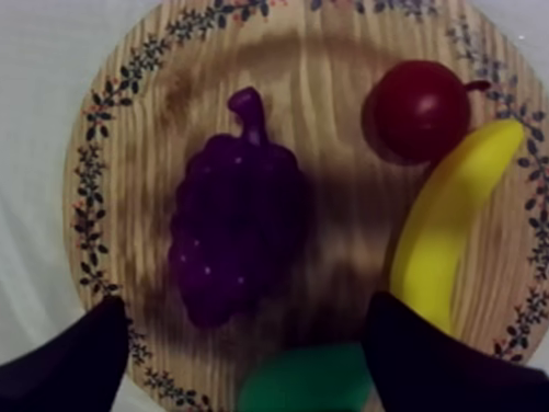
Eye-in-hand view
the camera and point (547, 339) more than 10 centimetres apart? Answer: yes
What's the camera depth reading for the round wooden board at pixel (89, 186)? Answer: 27 centimetres
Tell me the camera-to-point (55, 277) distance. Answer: 30 centimetres
